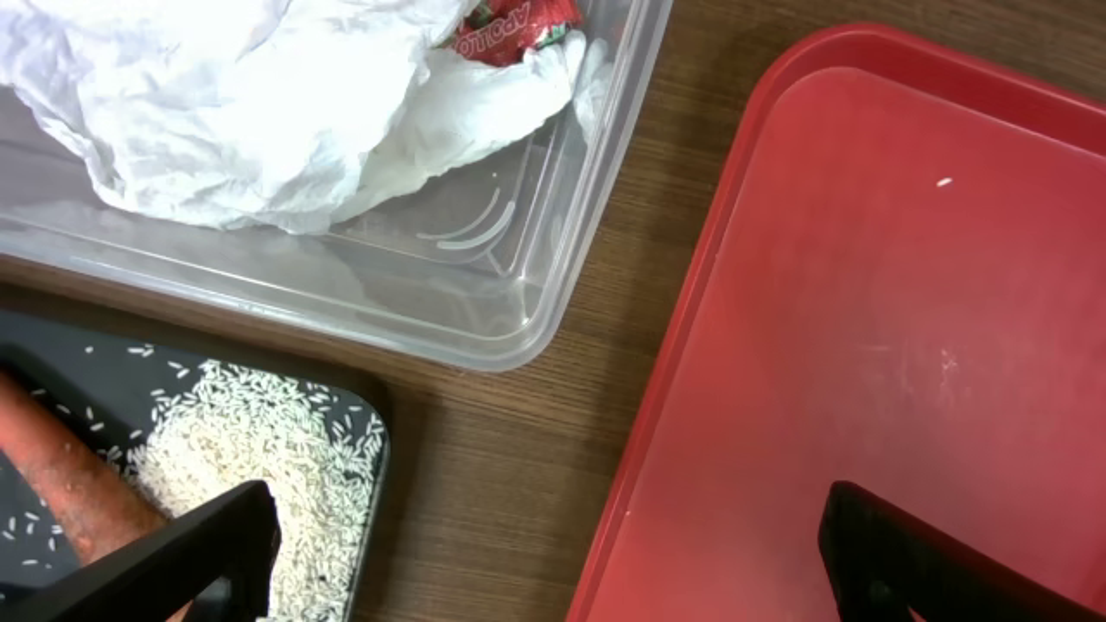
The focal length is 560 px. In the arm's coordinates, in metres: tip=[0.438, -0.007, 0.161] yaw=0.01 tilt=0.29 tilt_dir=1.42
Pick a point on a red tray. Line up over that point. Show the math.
Red tray: at (882, 361)
Going straight down, the gripper lands at: (534, 323)
Error right in the picture ≈ 0.171 m
Error up in the picture ≈ -0.019 m
Picture right, in the arm's axes = (cos(yaw), sin(yaw)) = (cos(0.01), sin(0.01)) = (1.000, 0.010)
Picture up, in the arm's axes = (-sin(yaw), cos(yaw)) = (-0.010, 1.000)
Move = error right × picture right + error up × picture up = 0.171 × (1.000, 0.010) + (-0.019) × (-0.010, 1.000) = (0.171, -0.017) m
Target = tip + move = (0.438, -0.007) + (0.171, -0.017) = (0.609, -0.024) m
Distance to move = √(0.171² + (-0.017)²) = 0.172 m
Lined up already (within 0.02 m)? 0.172 ≥ 0.02, so no
